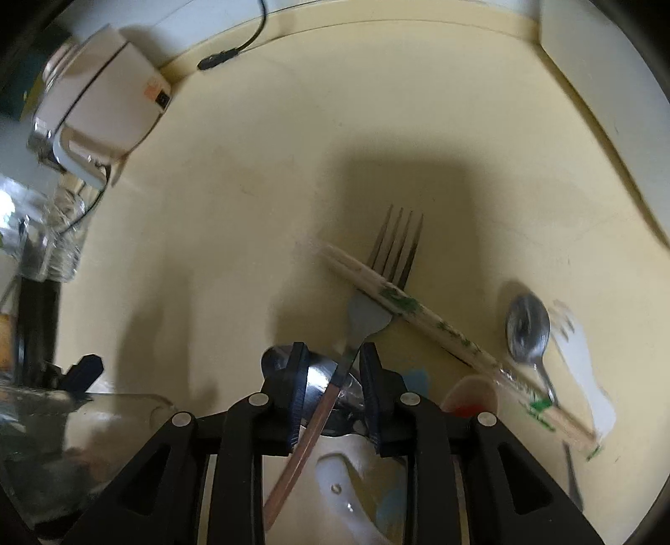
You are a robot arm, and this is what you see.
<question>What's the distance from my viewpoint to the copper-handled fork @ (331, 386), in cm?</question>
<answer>I'd estimate 11.8 cm.</answer>
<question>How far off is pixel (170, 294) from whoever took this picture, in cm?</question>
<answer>The depth is 16.9 cm.</answer>
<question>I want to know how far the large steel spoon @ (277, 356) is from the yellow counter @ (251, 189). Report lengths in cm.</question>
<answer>My estimate is 11.5 cm.</answer>
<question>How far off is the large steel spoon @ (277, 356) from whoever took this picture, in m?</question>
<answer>I'd say 0.132 m.</answer>
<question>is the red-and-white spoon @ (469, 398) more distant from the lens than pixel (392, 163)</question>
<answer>No</answer>
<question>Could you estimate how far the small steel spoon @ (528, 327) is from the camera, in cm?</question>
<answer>Maybe 10.5 cm.</answer>
